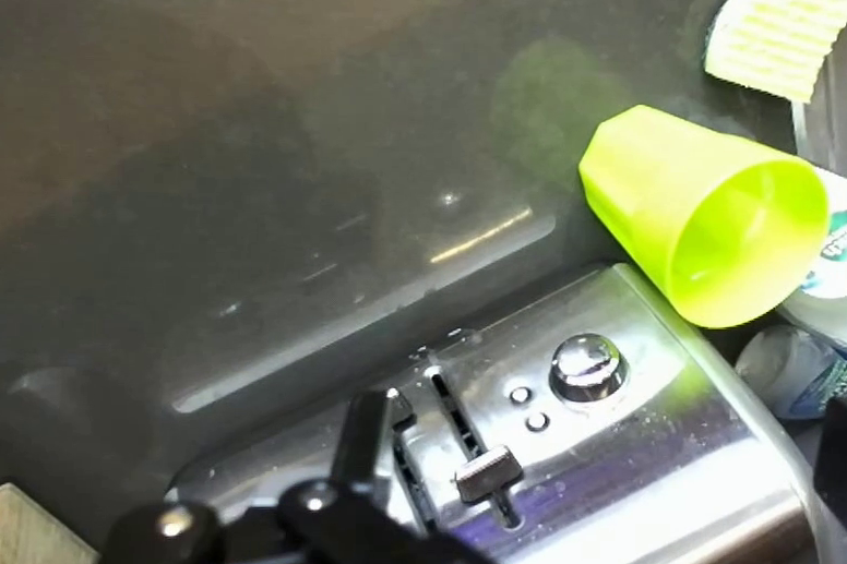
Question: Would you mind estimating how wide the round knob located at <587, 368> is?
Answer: About 3.6 centimetres

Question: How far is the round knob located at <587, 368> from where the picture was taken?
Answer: About 38.0 centimetres

